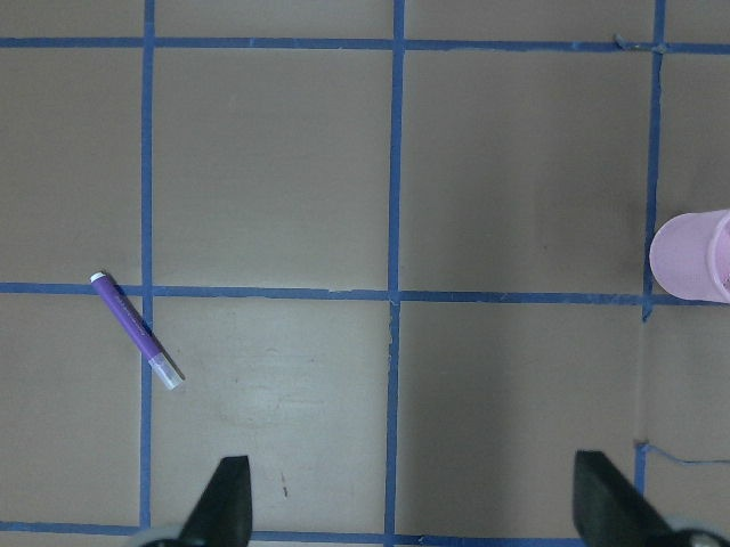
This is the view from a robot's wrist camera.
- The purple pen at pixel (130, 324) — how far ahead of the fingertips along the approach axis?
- 352 millimeters
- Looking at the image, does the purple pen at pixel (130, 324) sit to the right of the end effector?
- nope
